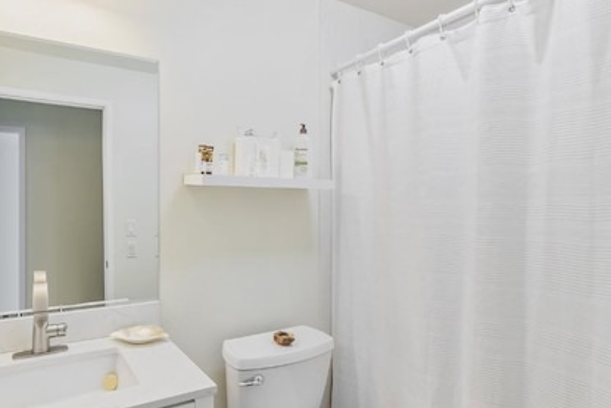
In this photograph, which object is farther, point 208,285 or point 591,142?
point 208,285

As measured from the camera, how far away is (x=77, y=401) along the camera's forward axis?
0.90 metres

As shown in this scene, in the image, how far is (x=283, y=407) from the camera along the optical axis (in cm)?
146

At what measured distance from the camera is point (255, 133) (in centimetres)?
168

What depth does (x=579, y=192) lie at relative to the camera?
1.11 metres

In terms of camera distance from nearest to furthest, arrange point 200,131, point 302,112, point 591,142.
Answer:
point 591,142 → point 200,131 → point 302,112

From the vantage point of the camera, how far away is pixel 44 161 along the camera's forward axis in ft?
4.12

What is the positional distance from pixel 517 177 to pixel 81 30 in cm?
146

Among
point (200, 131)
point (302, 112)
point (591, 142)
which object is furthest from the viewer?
point (302, 112)

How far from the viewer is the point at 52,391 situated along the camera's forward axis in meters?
1.10

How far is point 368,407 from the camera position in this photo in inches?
65.3

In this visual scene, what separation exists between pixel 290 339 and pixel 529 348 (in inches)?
30.6

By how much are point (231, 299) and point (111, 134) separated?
0.78 metres

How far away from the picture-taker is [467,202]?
133 centimetres

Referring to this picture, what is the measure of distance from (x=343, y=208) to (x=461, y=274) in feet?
1.99

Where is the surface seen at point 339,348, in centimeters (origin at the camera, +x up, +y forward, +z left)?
(-65, 180, -14)

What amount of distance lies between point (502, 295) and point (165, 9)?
1509mm

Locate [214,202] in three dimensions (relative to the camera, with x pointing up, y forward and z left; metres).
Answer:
(0.01, 1.56, 0.37)

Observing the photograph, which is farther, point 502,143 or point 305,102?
point 305,102

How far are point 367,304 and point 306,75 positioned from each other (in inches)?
40.9

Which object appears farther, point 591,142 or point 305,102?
point 305,102

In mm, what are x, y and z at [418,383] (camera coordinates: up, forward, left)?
(-634, 1444, -392)

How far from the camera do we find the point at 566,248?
1.13 metres
